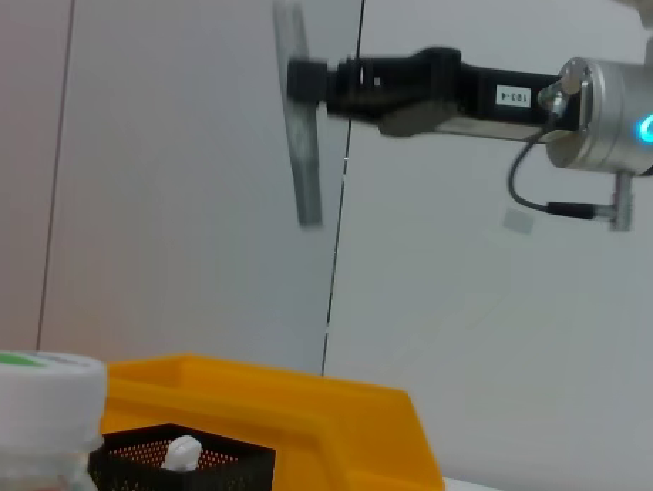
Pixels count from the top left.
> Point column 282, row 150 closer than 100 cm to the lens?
Yes
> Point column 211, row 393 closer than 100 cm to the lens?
Yes
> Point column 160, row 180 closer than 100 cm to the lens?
Yes
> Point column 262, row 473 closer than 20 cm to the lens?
No
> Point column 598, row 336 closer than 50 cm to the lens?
No
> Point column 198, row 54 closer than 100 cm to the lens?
Yes
